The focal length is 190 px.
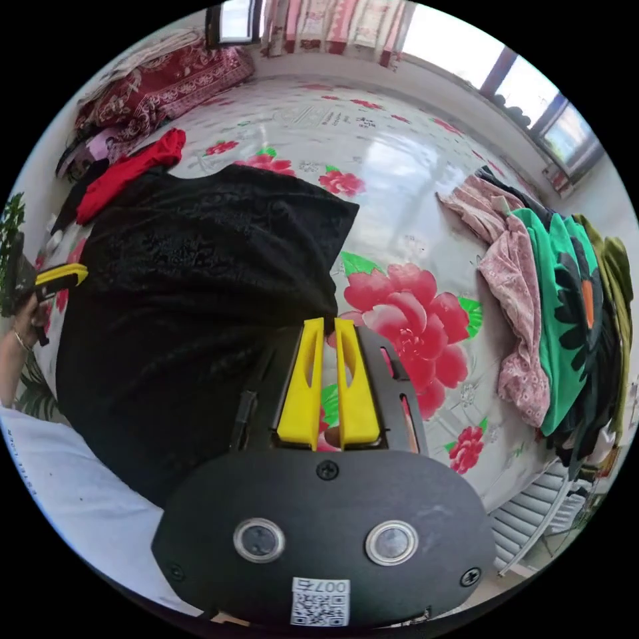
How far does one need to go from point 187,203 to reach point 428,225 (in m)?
0.416

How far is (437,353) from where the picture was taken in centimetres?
21.2

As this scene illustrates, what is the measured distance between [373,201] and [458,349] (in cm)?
26.4

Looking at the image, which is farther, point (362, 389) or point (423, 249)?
point (423, 249)

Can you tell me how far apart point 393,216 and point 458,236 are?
143 millimetres

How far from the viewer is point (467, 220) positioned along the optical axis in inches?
10.17

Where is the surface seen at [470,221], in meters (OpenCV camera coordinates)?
(0.288, -0.201, 0.256)

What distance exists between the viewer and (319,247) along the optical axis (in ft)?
0.733

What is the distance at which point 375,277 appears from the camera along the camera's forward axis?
0.746ft

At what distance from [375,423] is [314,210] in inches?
10.85

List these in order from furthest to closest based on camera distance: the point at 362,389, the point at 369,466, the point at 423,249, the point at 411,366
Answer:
the point at 423,249 → the point at 411,366 → the point at 362,389 → the point at 369,466

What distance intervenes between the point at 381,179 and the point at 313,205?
0.167 metres

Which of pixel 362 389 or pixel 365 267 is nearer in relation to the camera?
pixel 362 389

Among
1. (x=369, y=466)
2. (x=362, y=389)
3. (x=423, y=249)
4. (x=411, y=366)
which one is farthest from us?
(x=423, y=249)

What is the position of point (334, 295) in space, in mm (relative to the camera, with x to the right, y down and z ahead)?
(16, -35, 214)

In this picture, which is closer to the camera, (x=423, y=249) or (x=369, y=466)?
(x=369, y=466)

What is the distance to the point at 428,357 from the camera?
21.0cm

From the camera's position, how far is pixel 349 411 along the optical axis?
67 millimetres

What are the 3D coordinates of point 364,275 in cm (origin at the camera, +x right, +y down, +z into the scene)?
(5.5, -6.3, 22.6)

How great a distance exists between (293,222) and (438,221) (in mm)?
262

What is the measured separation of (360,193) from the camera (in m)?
0.265

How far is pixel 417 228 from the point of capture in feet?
0.848

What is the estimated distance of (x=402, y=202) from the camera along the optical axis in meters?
0.272
